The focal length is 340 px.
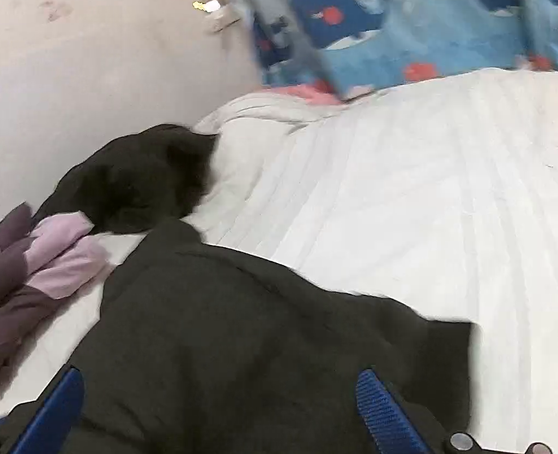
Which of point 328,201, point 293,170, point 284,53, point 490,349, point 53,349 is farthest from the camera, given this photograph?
point 284,53

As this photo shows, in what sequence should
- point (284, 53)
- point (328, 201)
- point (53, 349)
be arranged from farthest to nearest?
point (284, 53) → point (328, 201) → point (53, 349)

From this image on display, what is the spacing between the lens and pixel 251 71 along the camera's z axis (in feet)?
3.808

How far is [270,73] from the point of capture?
1.068m

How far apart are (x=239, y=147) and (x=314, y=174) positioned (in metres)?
0.253

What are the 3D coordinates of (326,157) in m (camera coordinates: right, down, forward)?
(0.108, -0.153, 0.731)

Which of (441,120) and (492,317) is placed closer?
(492,317)

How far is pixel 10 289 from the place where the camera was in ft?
1.228

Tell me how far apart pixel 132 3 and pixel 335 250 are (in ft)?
4.332

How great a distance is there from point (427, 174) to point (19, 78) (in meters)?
1.106

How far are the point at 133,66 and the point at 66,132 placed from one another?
1.354 ft

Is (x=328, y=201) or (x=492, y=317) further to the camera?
(x=328, y=201)

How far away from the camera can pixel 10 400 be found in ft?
1.017

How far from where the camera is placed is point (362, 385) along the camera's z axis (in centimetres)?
10.5

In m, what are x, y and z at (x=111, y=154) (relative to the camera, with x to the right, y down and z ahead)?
(-0.305, -0.145, 0.563)

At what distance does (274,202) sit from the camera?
0.694 metres

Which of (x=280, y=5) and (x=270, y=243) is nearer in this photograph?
(x=270, y=243)

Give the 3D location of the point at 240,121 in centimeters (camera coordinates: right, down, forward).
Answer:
(-9.8, -29.4, 90.2)

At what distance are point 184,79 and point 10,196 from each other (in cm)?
86.4

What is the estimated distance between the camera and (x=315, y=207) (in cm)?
60.3

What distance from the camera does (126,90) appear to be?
3.520 ft

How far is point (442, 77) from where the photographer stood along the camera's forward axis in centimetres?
78.9

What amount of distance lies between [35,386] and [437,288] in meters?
0.543
